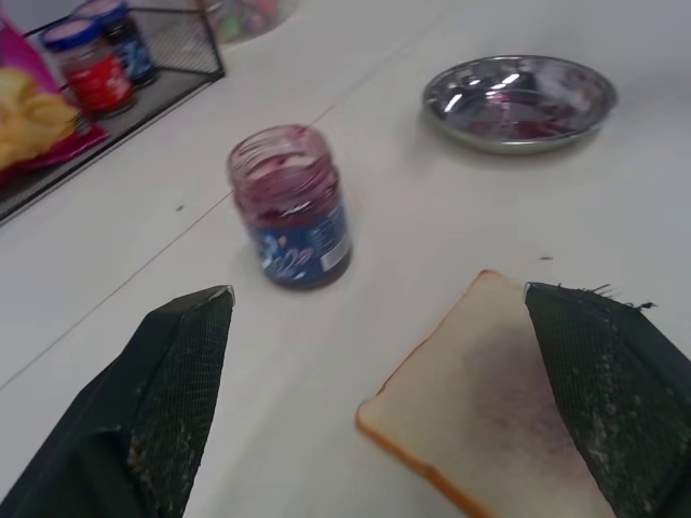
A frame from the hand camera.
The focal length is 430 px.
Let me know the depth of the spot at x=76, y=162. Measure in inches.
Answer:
~15.5 inches
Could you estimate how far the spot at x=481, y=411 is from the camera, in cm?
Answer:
~17.3 centimeters
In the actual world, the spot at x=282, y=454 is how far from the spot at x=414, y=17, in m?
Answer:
~0.527 meters
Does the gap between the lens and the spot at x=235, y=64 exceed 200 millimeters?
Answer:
yes
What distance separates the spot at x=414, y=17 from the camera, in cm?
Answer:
~52.3 centimeters
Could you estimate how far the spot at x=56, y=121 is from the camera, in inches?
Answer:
~14.4 inches
